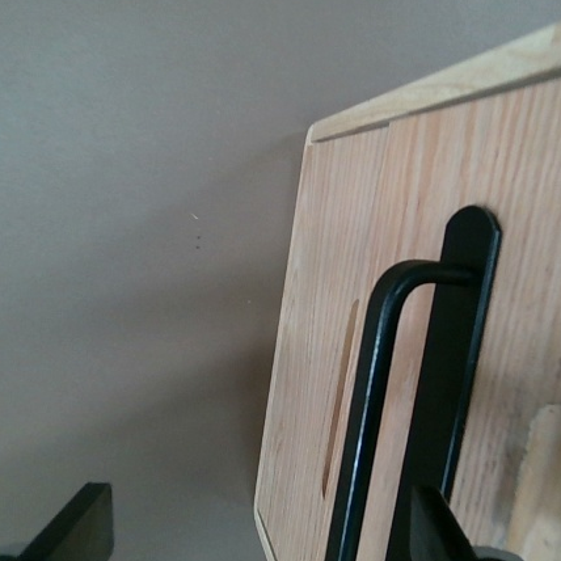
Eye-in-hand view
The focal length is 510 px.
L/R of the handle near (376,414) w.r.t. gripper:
right
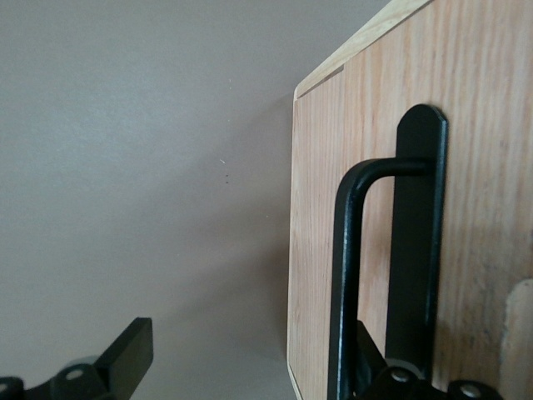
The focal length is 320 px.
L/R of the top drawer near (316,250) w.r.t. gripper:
right
